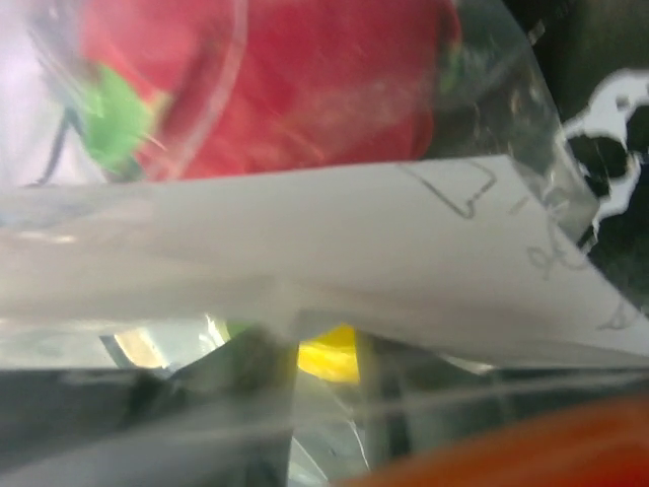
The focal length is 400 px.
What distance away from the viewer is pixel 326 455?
0.33 meters

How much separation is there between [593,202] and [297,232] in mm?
85

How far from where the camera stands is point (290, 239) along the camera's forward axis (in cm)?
11.3

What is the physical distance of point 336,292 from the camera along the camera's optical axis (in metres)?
0.12

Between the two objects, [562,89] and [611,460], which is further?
[562,89]

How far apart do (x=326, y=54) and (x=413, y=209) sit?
59 mm

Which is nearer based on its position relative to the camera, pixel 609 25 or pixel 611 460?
pixel 611 460

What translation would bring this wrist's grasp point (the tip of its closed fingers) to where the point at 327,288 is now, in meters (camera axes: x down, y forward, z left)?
(-0.008, -0.034, -0.001)

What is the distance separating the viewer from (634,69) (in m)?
0.09

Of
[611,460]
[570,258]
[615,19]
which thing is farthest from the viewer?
[570,258]

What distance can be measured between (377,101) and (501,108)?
0.04m

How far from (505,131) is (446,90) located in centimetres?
2.3

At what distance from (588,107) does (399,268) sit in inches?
2.58

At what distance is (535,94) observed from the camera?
0.364 feet

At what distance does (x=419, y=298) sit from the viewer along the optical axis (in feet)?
0.38

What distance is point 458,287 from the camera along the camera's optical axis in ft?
0.38

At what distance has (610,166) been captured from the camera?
0.344 ft

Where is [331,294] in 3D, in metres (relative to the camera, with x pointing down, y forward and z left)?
(0.014, 0.116, -0.001)

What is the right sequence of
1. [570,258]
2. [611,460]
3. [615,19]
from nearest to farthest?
[611,460]
[615,19]
[570,258]

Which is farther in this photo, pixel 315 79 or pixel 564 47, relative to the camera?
pixel 315 79

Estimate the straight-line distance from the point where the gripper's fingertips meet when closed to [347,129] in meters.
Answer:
0.06

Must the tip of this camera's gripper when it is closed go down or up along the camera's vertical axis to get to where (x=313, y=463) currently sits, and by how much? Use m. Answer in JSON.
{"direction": "down", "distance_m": 0.178}

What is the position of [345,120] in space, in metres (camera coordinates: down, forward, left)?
(-0.044, 0.137, -0.006)

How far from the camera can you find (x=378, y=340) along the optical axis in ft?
0.32

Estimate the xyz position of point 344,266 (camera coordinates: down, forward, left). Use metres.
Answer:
(0.005, 0.114, -0.004)

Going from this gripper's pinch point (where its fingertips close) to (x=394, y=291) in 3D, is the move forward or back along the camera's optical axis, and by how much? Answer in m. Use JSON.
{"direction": "back", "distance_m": 0.034}

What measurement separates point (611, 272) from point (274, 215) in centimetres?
10.0
